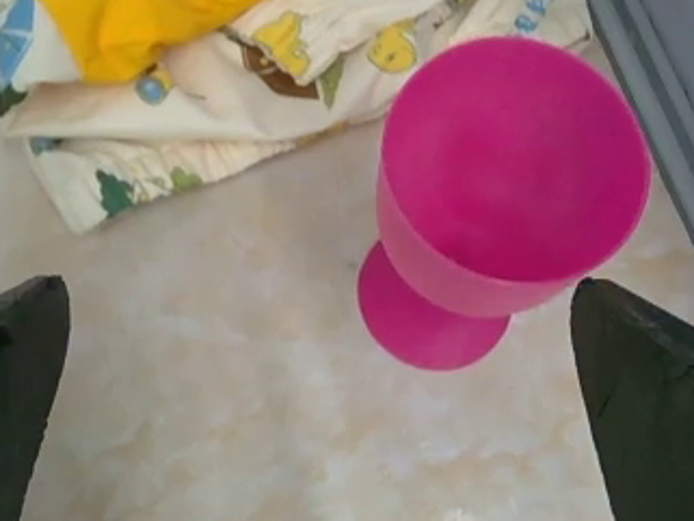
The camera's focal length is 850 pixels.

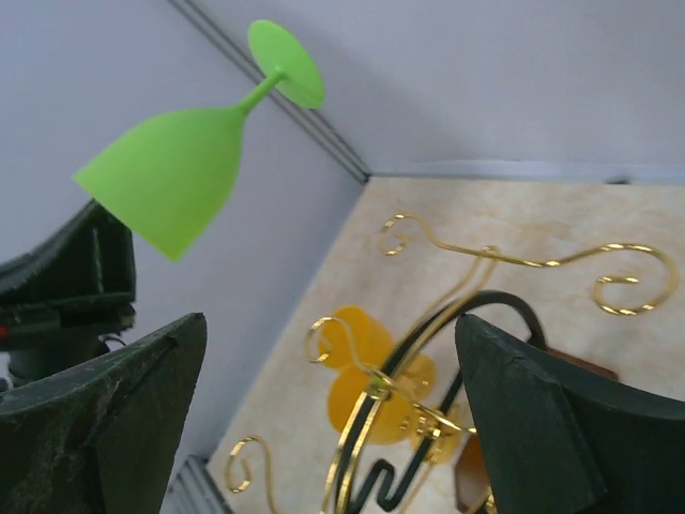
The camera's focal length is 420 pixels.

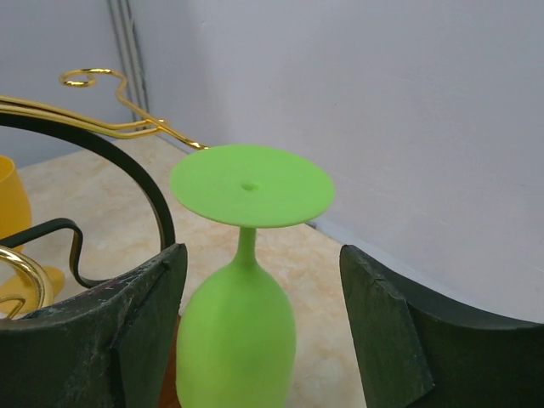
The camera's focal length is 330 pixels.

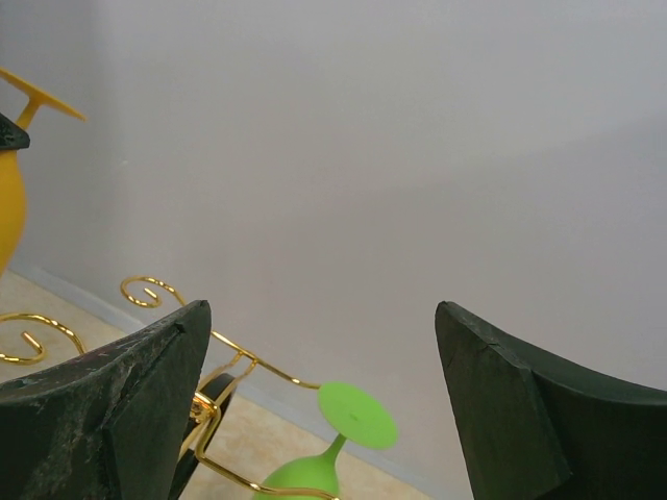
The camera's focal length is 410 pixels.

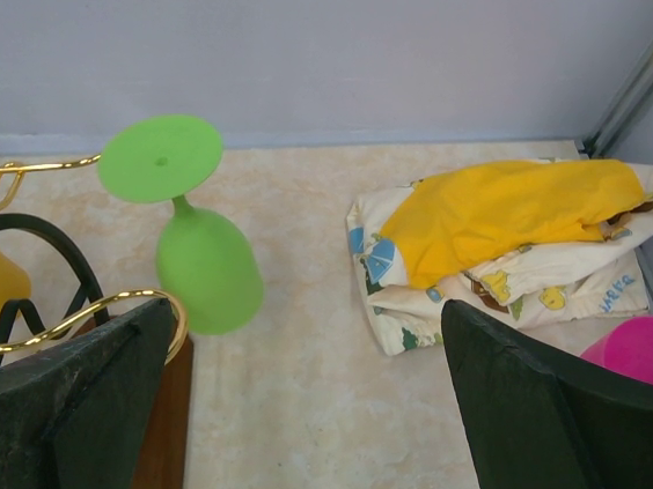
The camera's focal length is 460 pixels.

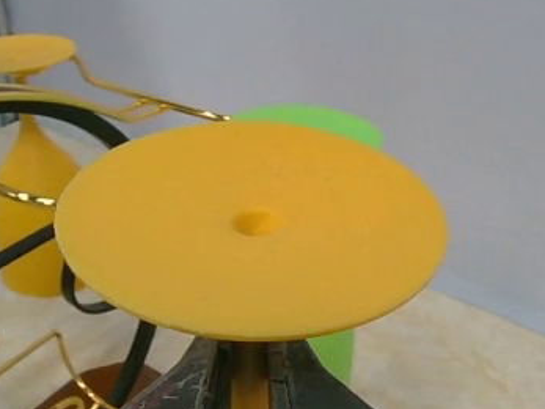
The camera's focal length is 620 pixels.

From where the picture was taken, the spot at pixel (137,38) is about 75.8 cm away.
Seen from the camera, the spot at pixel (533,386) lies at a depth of 49.5 cm.
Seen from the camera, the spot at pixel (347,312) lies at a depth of 9.8 cm.
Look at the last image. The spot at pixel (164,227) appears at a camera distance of 11.5 cm.
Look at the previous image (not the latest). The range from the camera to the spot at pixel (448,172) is 55.5 cm.
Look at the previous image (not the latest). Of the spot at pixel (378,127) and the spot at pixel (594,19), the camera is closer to the spot at pixel (594,19).
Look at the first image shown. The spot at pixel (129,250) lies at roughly 41.4 cm from the camera.
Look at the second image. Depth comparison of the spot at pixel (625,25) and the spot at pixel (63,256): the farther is the spot at pixel (625,25).
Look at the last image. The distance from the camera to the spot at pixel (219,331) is 9.3 cm.
